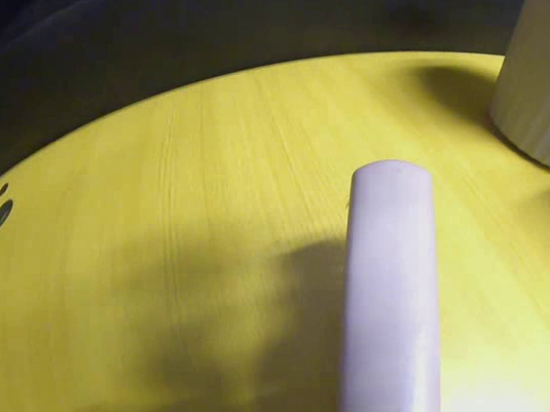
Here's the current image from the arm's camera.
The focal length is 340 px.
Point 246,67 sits 15.1 inches from the camera.
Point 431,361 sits 3.2 inches from the camera.
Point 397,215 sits 4.5 inches from the camera.
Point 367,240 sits 4.4 inches from the camera.
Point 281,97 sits 12.8 inches from the camera.
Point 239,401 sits 6.2 inches from the camera.
